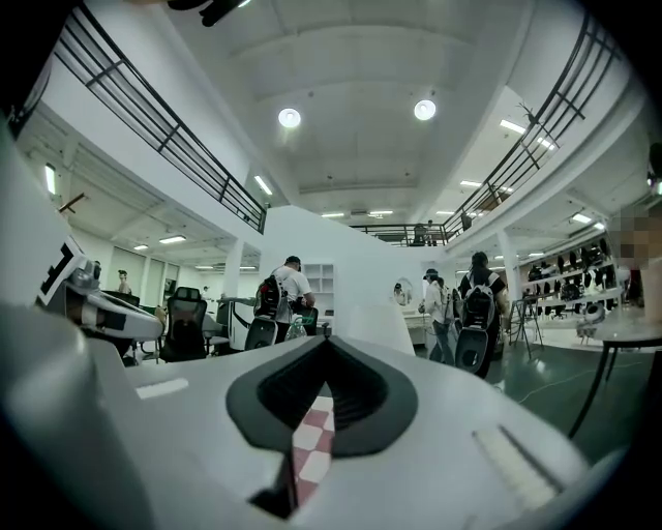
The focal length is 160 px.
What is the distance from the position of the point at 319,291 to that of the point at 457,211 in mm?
4203

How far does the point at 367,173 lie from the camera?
16.459ft

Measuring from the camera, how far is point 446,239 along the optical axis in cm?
427.7

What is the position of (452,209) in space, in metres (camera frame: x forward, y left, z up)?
(5.712, -5.506, 2.250)

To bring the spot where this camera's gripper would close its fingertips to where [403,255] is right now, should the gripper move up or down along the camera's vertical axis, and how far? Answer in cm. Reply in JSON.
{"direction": "up", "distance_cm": 16.0}

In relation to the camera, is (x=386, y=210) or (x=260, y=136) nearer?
(x=260, y=136)

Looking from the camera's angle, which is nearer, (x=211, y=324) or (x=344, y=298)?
(x=211, y=324)

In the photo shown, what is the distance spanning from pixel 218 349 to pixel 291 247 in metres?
2.36

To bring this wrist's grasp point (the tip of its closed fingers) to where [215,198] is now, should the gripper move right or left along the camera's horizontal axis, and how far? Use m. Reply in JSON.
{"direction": "left", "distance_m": 1.943}

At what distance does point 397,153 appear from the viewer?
4.08 meters

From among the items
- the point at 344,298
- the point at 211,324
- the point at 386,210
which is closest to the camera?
the point at 211,324

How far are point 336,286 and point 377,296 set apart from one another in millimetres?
823

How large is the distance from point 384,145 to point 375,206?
3.00 m

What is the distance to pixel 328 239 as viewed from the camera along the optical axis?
3315mm

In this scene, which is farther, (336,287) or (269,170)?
(269,170)

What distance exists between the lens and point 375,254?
3175 millimetres

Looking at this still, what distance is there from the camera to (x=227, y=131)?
2411 mm

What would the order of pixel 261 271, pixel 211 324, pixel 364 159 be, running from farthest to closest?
pixel 364 159 > pixel 261 271 > pixel 211 324

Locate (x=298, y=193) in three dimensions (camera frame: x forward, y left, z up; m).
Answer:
(5.831, 1.202, 2.651)

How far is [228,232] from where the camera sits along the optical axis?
2586 millimetres

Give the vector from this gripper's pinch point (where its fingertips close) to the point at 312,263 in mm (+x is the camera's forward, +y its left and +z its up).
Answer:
(3053, 319, -14)

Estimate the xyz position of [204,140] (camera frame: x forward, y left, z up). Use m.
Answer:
(1.917, 2.222, 2.140)

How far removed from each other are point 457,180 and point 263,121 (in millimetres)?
6266

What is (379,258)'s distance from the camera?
10.328 feet

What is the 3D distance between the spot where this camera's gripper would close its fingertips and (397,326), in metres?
0.33

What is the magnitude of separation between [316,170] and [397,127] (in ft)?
9.47

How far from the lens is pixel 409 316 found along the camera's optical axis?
252.1cm
